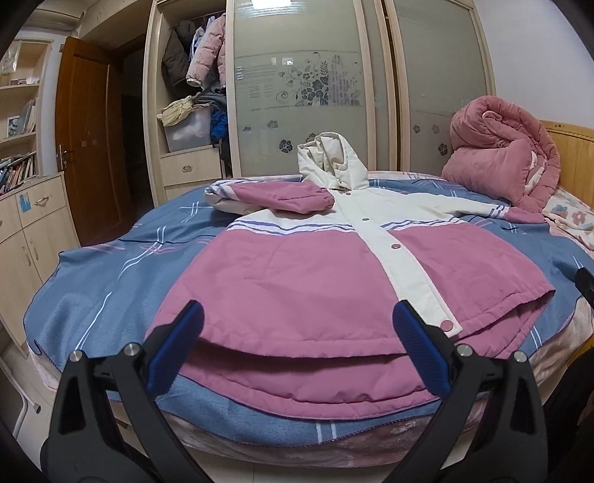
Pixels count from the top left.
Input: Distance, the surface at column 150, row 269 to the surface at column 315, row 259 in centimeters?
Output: 24.6
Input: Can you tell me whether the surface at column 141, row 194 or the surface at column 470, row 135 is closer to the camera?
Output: surface at column 470, row 135
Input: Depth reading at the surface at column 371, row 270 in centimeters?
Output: 26.2
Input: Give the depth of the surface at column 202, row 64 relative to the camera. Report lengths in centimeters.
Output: 101.3
